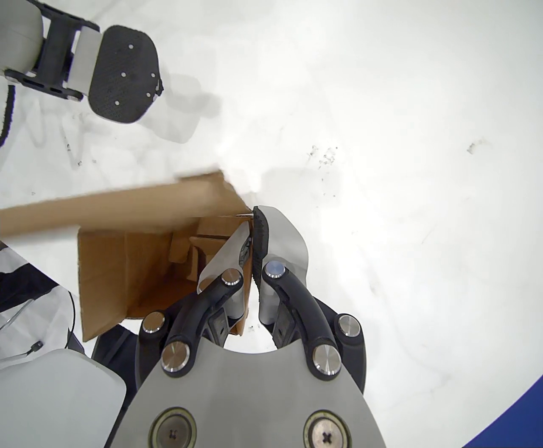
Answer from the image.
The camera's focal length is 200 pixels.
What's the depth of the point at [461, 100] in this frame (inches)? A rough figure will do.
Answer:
Around 7 in.
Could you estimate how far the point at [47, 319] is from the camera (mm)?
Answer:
The camera is 974 mm from the point at [47, 319].
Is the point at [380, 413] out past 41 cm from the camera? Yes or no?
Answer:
No
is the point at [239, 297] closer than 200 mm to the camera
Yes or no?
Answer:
Yes
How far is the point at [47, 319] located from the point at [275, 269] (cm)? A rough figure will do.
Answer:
Around 149 cm, point to point.
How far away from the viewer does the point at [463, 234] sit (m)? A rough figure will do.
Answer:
I'd say 0.19 m.
